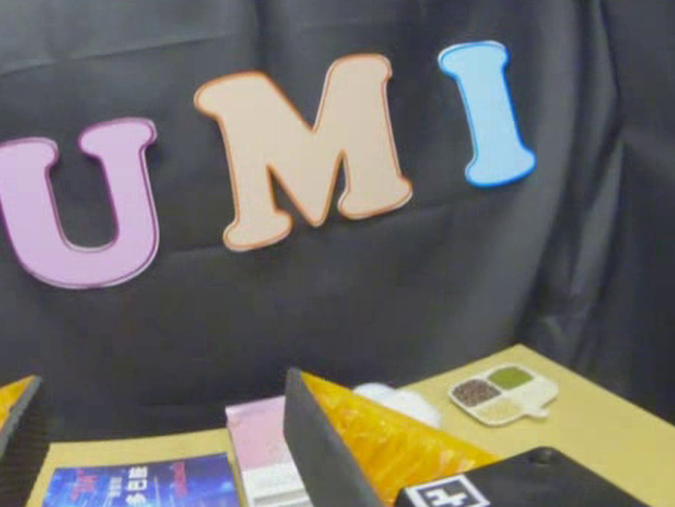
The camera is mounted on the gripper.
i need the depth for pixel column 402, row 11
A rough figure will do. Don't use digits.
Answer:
Thirty-three inches
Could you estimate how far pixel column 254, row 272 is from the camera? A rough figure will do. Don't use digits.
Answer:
Thirty-three inches
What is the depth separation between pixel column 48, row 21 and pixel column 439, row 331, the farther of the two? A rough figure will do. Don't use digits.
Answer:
Twelve inches
